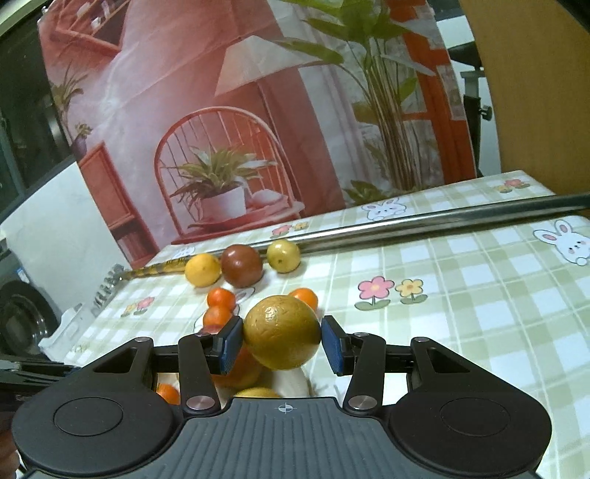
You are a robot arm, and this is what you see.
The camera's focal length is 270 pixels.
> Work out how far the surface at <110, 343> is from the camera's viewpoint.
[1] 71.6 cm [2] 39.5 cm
[2]
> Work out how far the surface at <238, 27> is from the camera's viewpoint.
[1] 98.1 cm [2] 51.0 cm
[2]
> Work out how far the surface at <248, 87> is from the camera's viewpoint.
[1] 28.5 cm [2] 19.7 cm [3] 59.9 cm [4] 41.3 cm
[3]
